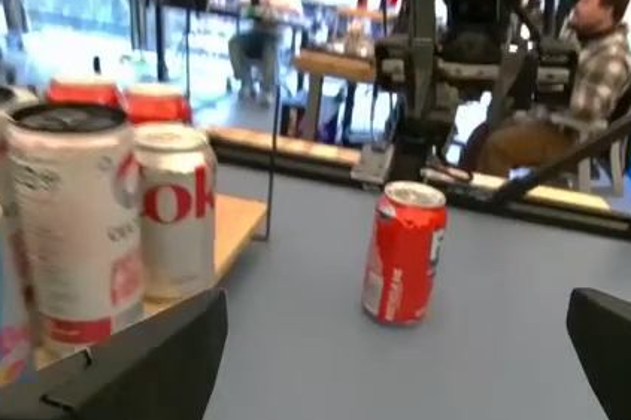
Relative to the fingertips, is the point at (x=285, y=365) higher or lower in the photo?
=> The point at (x=285, y=365) is lower in the photo.
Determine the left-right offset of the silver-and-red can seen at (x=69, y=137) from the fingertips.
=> The left/right displacement of the silver-and-red can seen at (x=69, y=137) relative to the tool tip is 0.145 metres left.
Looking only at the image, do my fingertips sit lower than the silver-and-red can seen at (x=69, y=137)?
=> Yes.
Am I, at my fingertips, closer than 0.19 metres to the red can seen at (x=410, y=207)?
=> No
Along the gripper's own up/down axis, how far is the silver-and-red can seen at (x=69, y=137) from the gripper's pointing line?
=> In gripper coordinates, the vertical delta from the gripper's pointing axis to the silver-and-red can seen at (x=69, y=137) is 0.018 metres up.
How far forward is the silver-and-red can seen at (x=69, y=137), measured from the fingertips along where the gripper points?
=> In the pointing direction, the distance still to close between the jaws and the silver-and-red can seen at (x=69, y=137) is 0.130 metres.
